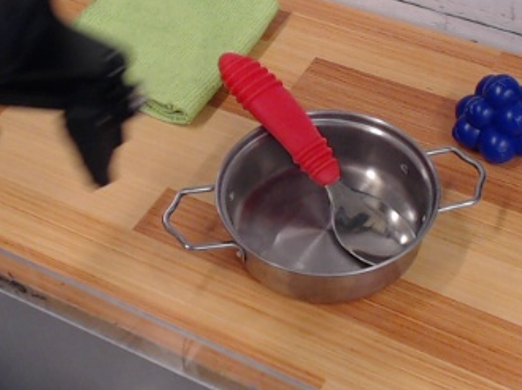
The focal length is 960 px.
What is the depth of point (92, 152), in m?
0.36
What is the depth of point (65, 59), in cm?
33.3
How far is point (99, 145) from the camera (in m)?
0.35
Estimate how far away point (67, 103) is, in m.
0.34
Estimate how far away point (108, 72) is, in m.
0.33
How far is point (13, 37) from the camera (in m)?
0.33
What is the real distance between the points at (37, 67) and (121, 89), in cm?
3.0
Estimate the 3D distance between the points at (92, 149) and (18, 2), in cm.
6.0
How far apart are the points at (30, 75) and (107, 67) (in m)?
0.03
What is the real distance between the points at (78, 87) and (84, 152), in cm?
3.0
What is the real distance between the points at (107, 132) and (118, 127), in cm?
3.2
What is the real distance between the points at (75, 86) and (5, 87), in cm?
3.1
